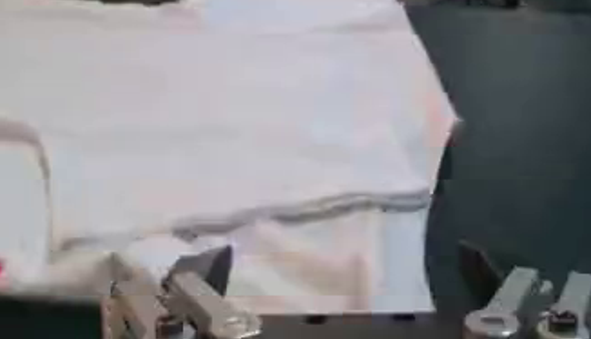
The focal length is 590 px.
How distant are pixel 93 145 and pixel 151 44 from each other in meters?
0.151

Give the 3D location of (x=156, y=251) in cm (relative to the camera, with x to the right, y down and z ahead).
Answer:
(-6.0, 3.5, 26.4)

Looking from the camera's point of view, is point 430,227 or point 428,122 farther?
point 428,122

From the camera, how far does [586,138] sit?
34.6cm

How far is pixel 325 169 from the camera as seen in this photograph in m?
0.322

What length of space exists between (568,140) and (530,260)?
0.111 m

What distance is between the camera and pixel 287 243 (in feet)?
0.907

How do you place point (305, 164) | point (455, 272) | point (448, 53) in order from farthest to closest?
1. point (448, 53)
2. point (305, 164)
3. point (455, 272)

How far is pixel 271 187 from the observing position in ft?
1.013

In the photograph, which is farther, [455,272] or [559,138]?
[559,138]

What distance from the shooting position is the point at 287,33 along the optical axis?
478 millimetres

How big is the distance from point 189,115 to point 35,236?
0.127 m

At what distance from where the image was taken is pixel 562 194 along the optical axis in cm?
30.6

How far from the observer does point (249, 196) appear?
0.996 feet

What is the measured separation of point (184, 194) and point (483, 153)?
0.169 meters

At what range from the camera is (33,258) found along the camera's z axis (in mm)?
263

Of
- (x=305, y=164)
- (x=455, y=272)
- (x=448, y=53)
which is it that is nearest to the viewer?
(x=455, y=272)

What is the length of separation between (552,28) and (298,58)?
0.736 feet

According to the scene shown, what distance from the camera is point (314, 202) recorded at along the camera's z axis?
0.298 meters

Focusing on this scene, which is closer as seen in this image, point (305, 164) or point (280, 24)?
point (305, 164)

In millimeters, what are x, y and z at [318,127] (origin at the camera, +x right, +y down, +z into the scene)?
(14, -26, 357)

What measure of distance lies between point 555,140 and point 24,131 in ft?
1.027

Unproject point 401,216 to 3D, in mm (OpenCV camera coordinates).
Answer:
(52, 23, 292)
